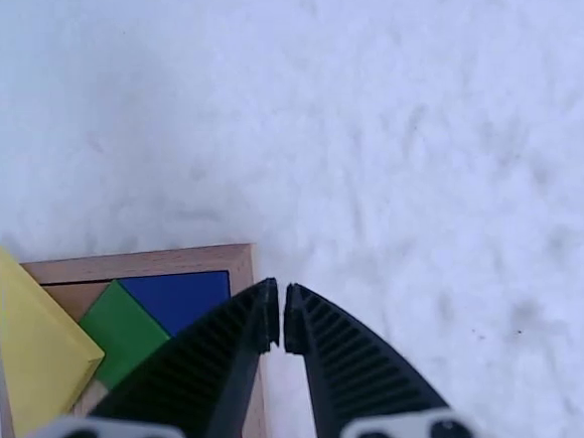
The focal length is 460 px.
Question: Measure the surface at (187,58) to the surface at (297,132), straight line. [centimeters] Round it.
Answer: approximately 6 cm

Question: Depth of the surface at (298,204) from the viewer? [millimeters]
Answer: approximately 184 mm

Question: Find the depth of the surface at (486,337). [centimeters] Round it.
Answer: approximately 17 cm

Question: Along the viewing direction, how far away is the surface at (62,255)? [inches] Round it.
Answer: approximately 8 in

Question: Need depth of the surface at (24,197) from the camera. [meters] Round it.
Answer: approximately 0.21 m

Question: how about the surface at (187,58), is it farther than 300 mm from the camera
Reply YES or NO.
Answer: NO

